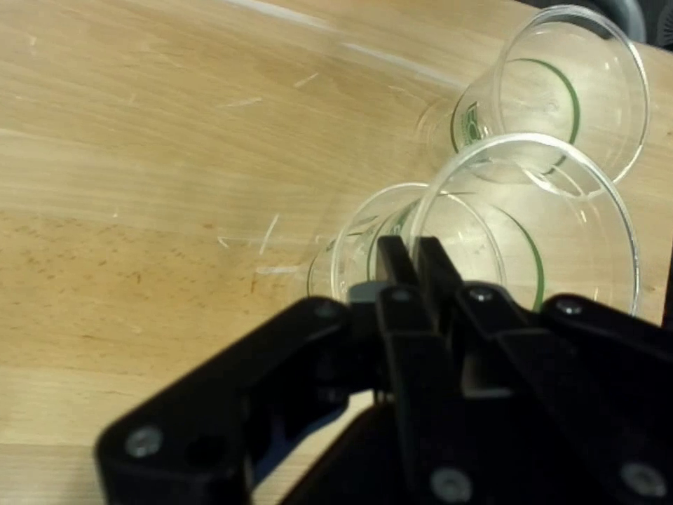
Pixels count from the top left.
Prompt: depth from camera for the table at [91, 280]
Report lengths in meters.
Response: 0.31 meters

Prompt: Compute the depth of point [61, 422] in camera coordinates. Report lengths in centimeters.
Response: 31 centimeters

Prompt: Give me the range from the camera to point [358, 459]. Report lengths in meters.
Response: 0.08 meters

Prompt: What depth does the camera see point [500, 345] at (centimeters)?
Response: 10 centimeters

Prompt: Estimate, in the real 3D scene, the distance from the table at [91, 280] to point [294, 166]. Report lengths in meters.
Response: 0.15 meters

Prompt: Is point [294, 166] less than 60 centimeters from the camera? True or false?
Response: true

